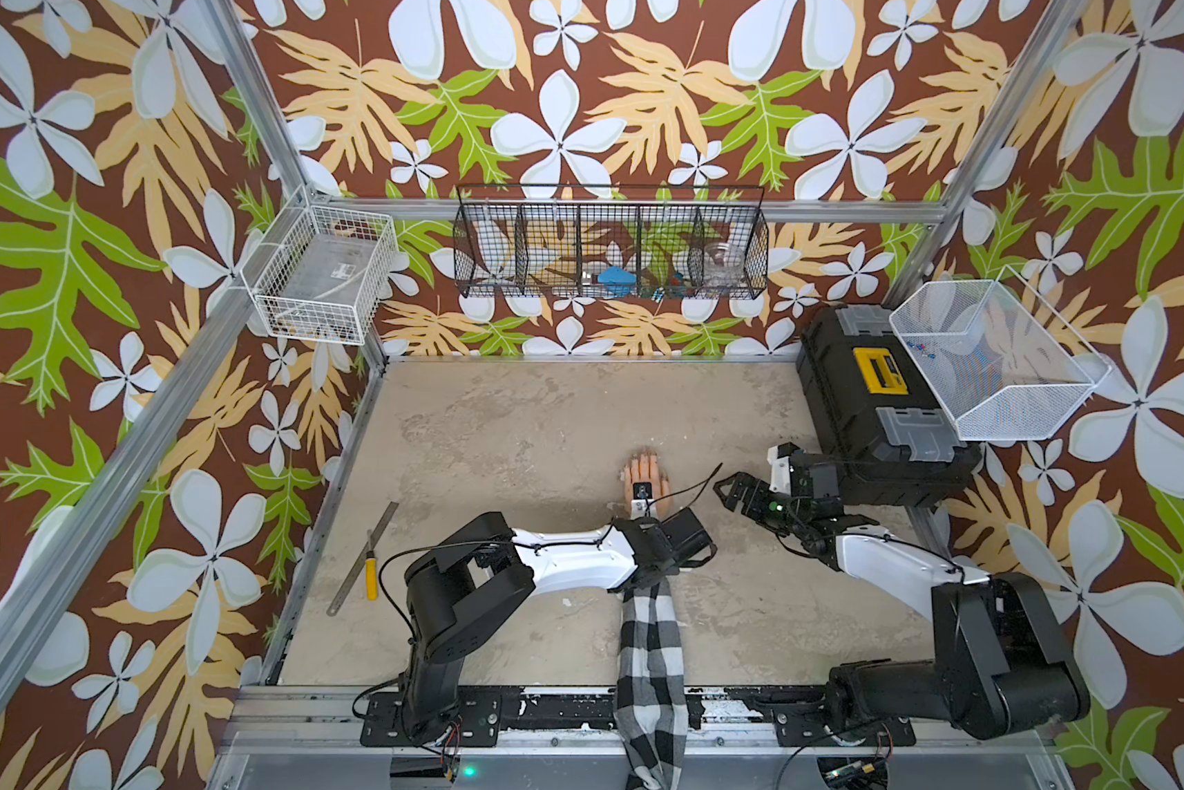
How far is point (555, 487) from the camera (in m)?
1.015
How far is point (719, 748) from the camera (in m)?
0.736
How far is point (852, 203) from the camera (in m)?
0.947
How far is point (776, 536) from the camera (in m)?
0.805
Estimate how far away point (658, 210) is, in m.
0.937
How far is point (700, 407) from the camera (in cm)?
115.5
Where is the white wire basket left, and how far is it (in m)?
(320, 273), 0.869 m
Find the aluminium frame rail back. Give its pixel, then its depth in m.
(421, 209), 0.937 m
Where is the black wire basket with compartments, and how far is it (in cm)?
(560, 241), 100.1 cm
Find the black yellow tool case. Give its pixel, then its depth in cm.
(885, 437), 86.9 cm
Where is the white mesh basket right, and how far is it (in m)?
(997, 361), 0.845 m
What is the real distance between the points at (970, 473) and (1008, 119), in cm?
58.8
